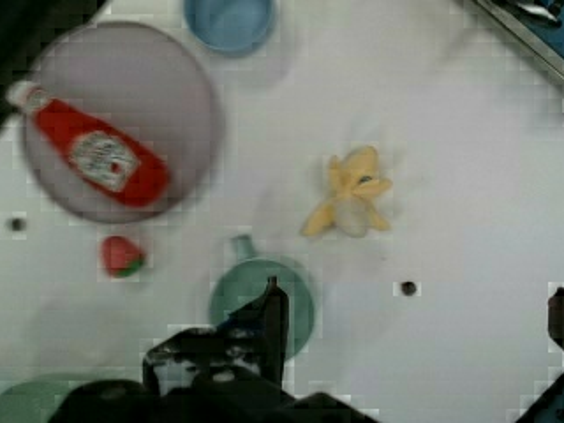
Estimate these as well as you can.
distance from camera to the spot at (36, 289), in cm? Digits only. 63.2
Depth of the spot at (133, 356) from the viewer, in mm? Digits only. 636
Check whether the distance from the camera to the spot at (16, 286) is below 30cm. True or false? false
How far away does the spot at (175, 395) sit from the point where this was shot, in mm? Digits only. 103
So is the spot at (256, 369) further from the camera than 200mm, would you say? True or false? false
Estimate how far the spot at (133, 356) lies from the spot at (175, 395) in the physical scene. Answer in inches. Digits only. 22.4
